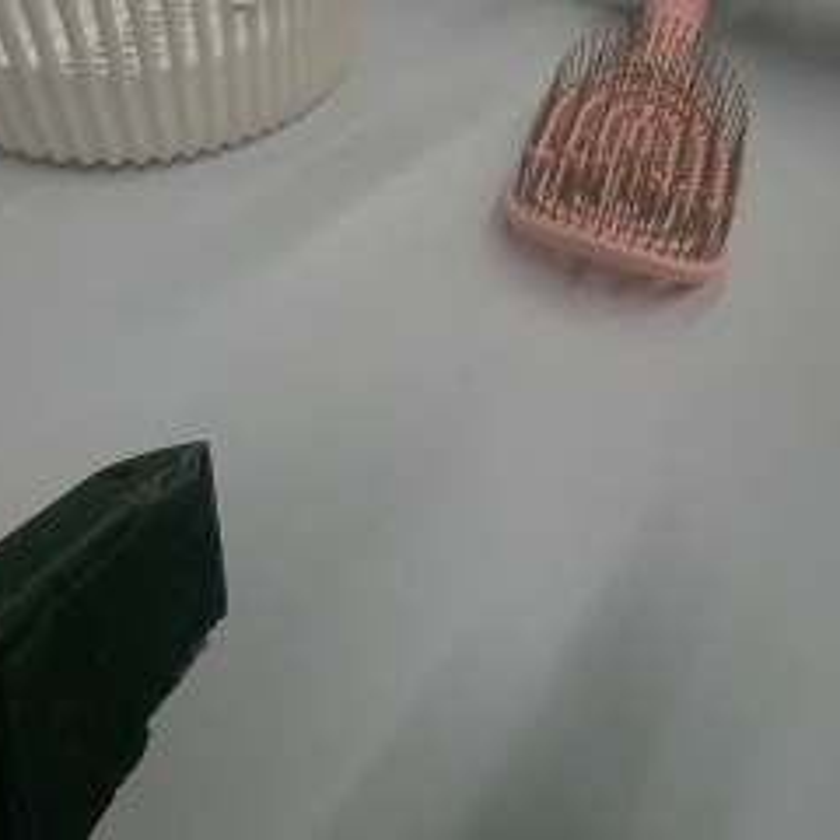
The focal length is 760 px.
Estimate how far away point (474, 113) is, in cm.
28.6
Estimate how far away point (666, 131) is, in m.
0.268
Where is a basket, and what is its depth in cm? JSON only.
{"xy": [71, 78], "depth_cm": 20.0}
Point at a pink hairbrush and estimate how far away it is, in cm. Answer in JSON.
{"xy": [621, 194], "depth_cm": 24.6}
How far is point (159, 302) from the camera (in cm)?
19.9
